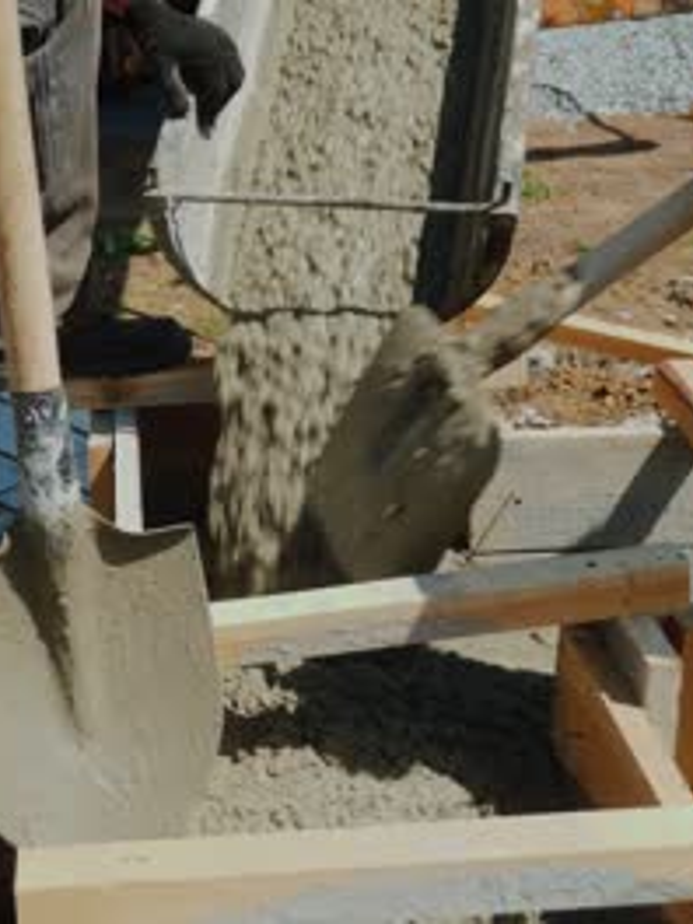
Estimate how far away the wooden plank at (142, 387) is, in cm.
332.4
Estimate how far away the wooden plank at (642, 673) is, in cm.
233.6
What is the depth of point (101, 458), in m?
3.191
